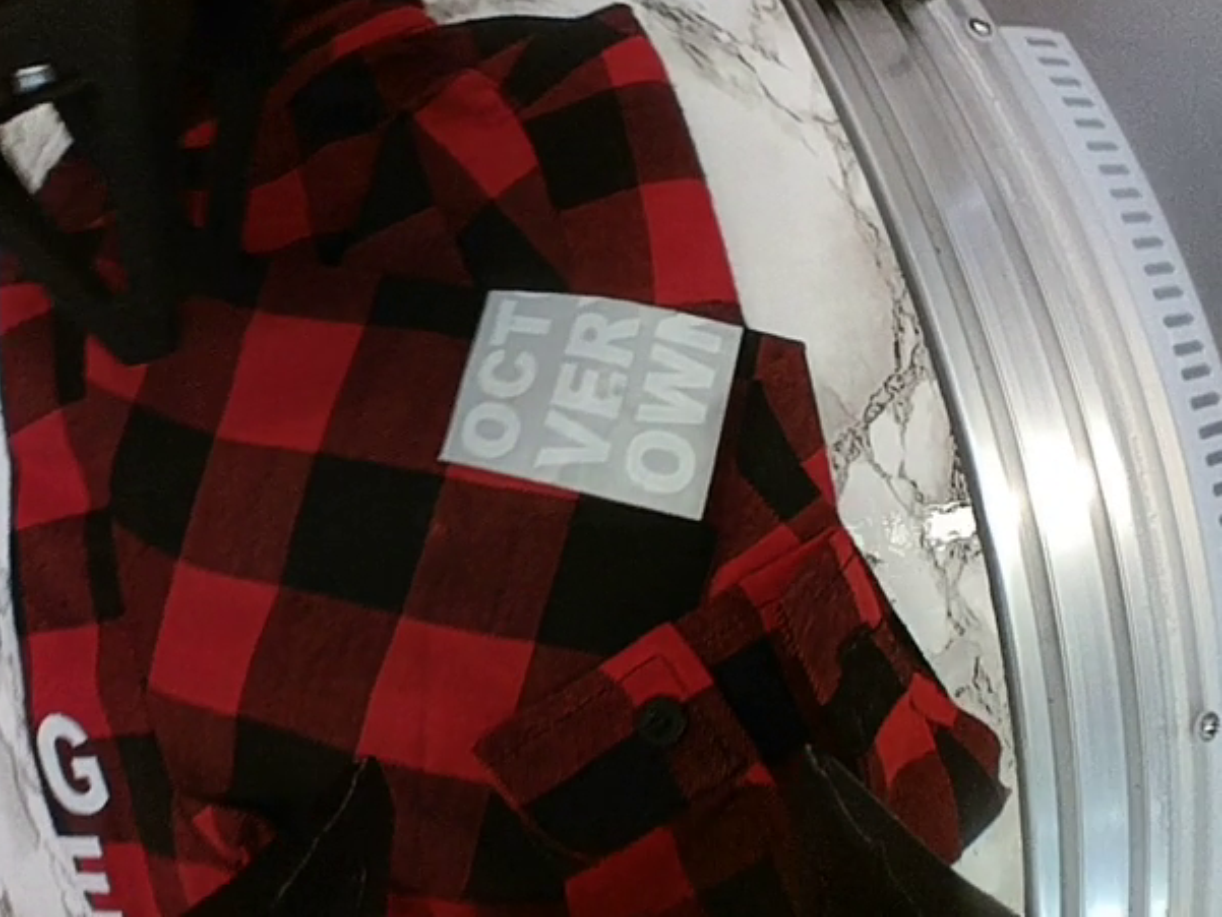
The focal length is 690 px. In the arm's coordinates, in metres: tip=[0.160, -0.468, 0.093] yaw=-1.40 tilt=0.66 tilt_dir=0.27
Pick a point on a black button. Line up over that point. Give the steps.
Black button: pixel (663, 722)
Spot straight below the gripper: (612, 727)
Gap right in the image ≈ 0.013 m
Gap up in the image ≈ 0.002 m
Image right, in the arm's axes = (cos(yaw), sin(yaw)) = (cos(-1.40), sin(-1.40)) = (0.170, -0.985)
Image up, in the arm's axes = (-sin(yaw), cos(yaw)) = (0.985, 0.170)
Move = gap right · image right + gap up · image up = 0.013 · (0.170, -0.985) + 0.002 · (0.985, 0.170) = (0.004, -0.012) m
Goal = tip + move = (0.160, -0.468) + (0.004, -0.012) = (0.164, -0.480) m
Distance to move = √(0.004² + (-0.012)²) = 0.013 m
Already lined up (within 0.02 m)? 0.013 < 0.02, so yes
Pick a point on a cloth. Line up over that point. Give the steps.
Cloth: pixel (271, 600)
Spot straight below the gripper: (612, 727)
Gap right in the image ≈ -0.092 m
Gap up in the image ≈ 0.028 m
Image right, in the arm's axes = (cos(yaw), sin(yaw)) = (cos(-1.40), sin(-1.40)) = (0.170, -0.985)
Image up, in the arm's axes = (-sin(yaw), cos(yaw)) = (0.985, 0.170)
Move = gap right · image right + gap up · image up = -0.092 · (0.170, -0.985) + 0.028 · (0.985, 0.170) = (0.012, 0.095) m
Goal = tip + move = (0.160, -0.468) + (0.012, 0.095) = (0.172, -0.373) m
Distance to move = √(0.012² + 0.095²) = 0.096 m
Already lined up (within 0.02 m)? 0.096 ≥ 0.02, so no
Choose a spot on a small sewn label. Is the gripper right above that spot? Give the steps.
Small sewn label: pixel (596, 397)
Spot straight below the gripper: (612, 727)
Gap right in the image ≈ -0.003 m
Gap up in the image ≈ 0.081 m
Image right, in the arm's axes = (cos(yaw), sin(yaw)) = (cos(-1.40), sin(-1.40)) = (0.170, -0.985)
Image up, in the arm's axes = (-sin(yaw), cos(yaw)) = (0.985, 0.170)
Move = gap right · image right + gap up · image up = -0.003 · (0.170, -0.985) + 0.081 · (0.985, 0.170) = (0.079, 0.017) m
Goal = tip + move = (0.160, -0.468) + (0.079, 0.017) = (0.239, -0.451) m
Distance to move = √(0.079² + 0.017²) = 0.081 m
Lined up (within 0.02 m)? 0.081 ≥ 0.02, so no
